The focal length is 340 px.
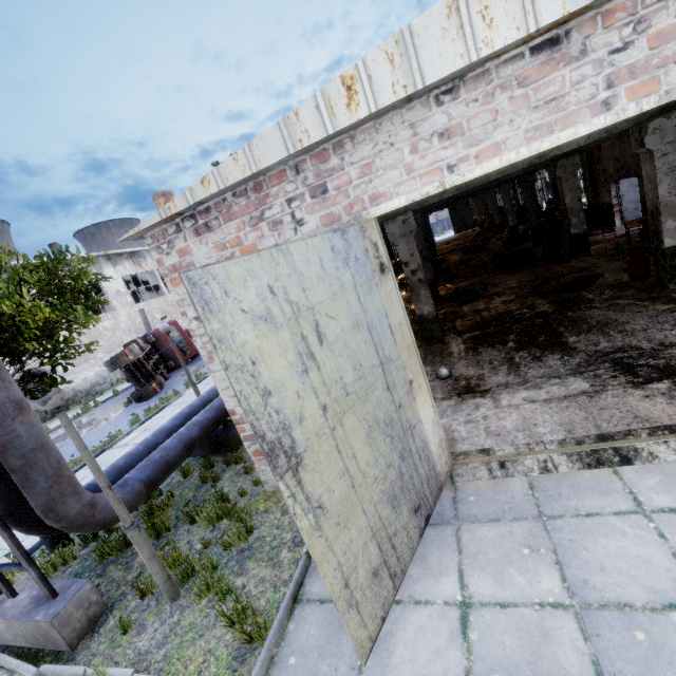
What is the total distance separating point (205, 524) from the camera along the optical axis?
6.18 metres

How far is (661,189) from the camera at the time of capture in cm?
774

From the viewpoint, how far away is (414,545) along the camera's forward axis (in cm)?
407

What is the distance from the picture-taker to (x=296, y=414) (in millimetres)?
2881

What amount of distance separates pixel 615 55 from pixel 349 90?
8.58ft

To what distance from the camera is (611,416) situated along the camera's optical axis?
5047 mm

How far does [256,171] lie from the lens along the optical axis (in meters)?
4.29

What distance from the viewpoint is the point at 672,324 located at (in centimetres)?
680

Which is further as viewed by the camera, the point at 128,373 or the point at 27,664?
the point at 128,373

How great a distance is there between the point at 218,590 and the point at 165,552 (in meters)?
1.30

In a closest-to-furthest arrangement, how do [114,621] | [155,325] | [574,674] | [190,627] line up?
[574,674] → [190,627] → [114,621] → [155,325]

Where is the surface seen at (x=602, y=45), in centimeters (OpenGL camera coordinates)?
(258, 284, -329)

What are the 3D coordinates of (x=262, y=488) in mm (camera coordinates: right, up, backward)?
(-1478, -2945, -6613)

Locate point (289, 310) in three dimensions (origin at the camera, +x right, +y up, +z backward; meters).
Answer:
(-0.42, 0.25, -2.97)

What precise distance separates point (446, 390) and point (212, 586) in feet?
18.0

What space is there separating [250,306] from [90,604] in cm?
549

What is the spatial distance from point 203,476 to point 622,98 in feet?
29.5

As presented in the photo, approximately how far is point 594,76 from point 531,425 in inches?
180

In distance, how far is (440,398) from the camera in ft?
23.8

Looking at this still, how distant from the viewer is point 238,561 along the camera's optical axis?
5074 mm

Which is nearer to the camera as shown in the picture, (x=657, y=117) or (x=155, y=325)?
(x=657, y=117)

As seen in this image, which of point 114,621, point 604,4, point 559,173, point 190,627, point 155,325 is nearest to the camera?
point 604,4
